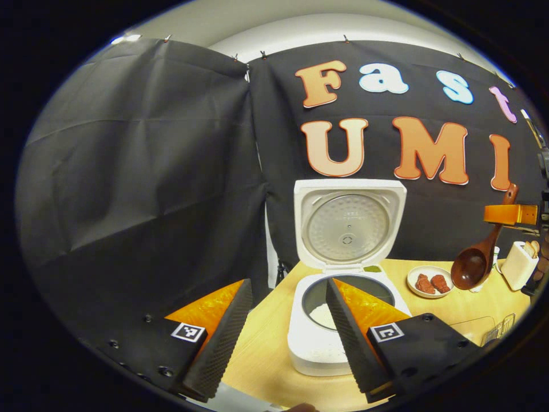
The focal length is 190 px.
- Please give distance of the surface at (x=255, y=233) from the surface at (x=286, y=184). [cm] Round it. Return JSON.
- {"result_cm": 38}
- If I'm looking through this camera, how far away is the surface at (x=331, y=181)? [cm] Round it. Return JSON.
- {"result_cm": 34}
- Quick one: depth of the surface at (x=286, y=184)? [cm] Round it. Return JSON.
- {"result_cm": 105}
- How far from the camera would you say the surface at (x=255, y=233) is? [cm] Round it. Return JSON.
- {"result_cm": 110}
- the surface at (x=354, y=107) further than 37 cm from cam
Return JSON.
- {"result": true}
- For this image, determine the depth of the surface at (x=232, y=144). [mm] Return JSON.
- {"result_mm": 880}
